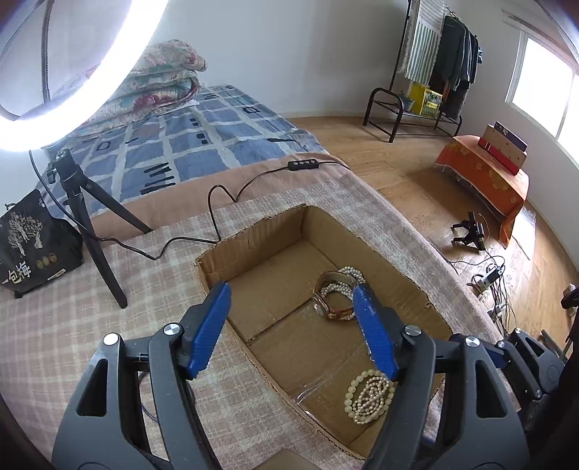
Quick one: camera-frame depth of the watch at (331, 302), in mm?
253 mm from the camera.
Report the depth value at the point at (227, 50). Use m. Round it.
Approximately 1.00 m.
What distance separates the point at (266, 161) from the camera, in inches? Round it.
18 in from the camera.
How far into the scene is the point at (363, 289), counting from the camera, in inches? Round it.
The camera is 4 in from the point at (363, 289).
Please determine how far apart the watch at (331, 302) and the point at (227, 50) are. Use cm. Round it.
It's about 146 cm.
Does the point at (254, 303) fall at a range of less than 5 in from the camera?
nope
